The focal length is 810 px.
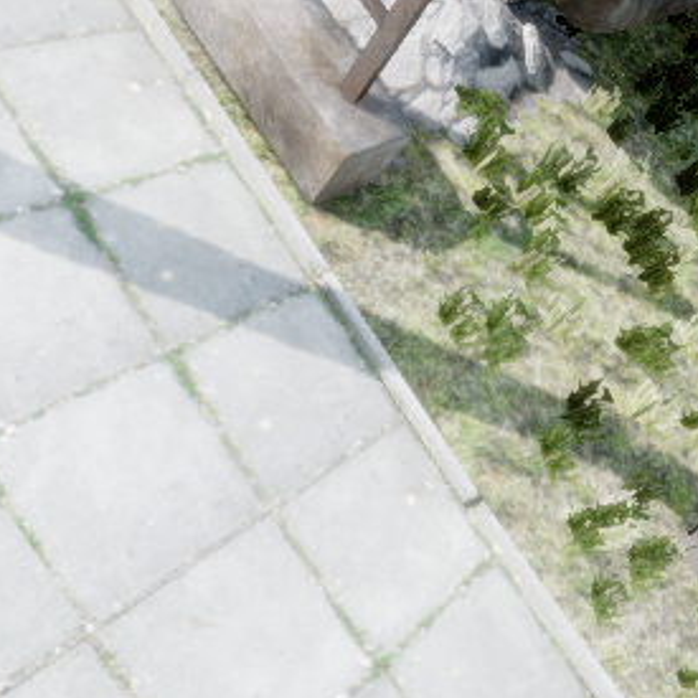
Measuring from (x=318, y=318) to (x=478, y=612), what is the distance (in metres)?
1.98

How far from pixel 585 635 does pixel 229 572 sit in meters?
2.24

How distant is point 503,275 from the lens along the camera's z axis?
586cm

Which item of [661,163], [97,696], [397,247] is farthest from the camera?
[661,163]

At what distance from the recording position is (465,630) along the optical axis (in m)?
4.67

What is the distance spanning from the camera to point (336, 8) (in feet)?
19.9

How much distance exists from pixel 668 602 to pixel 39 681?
148 inches

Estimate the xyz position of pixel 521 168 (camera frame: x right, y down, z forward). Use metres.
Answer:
(1.44, -1.48, 6.40)

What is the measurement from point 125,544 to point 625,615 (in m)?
3.09

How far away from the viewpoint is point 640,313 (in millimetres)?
6327

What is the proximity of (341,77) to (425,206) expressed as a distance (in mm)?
1138

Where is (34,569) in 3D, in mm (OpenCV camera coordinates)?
(-1320, 953, 3977)

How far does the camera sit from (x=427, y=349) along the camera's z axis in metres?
5.32

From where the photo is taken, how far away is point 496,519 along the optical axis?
4.86m

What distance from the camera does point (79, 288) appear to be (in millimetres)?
4575

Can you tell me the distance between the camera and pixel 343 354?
16.6ft

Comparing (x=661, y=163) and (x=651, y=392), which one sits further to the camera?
(x=661, y=163)

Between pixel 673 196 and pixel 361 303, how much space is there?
3.70 meters

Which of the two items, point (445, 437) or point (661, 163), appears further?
point (661, 163)

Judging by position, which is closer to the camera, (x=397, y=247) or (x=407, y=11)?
(x=407, y=11)

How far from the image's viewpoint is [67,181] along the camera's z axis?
4.78 m

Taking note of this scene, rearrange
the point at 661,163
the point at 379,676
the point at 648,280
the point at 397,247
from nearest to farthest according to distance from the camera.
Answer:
1. the point at 379,676
2. the point at 397,247
3. the point at 648,280
4. the point at 661,163

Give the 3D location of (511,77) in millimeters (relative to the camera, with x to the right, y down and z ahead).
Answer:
(1410, -2319, 6641)
